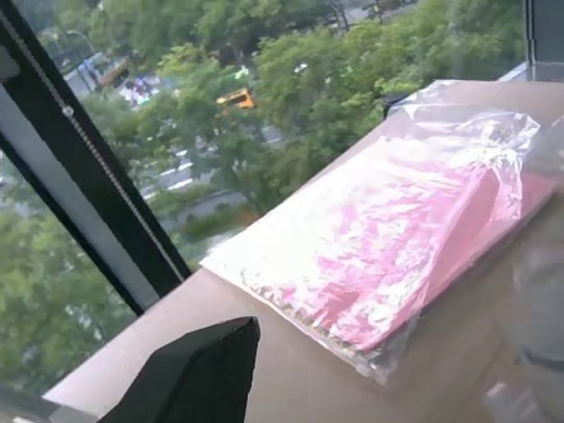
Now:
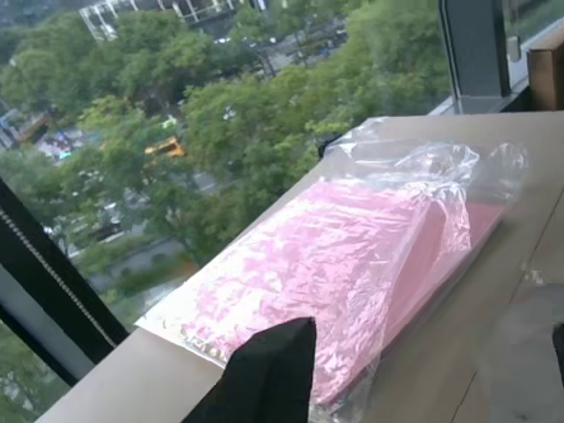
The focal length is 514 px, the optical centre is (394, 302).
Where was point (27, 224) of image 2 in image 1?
[110, 163]
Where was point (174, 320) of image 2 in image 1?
[234, 264]
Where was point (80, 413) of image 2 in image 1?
[147, 339]
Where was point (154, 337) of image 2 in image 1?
[216, 277]
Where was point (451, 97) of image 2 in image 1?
[525, 62]
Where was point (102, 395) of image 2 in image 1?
[166, 325]
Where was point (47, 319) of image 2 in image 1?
[122, 253]
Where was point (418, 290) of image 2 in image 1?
[464, 253]
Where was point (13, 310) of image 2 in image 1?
[93, 243]
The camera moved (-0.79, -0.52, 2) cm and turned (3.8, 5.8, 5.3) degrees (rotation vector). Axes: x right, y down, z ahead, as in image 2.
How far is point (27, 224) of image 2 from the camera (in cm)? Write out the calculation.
Same point in image 1: (110, 163)
Lens distortion: too large to triangulate
Depth: about 53.3 cm
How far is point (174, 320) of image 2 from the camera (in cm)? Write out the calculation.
Same point in image 1: (234, 264)
Lens distortion: small
Without the rotation = (234, 264) rotated by (-3.8, -5.8, -5.3) degrees = (174, 315)
Shift in y = 315 - 320 = -5 px, too small to triangulate
Depth: about 47.4 cm
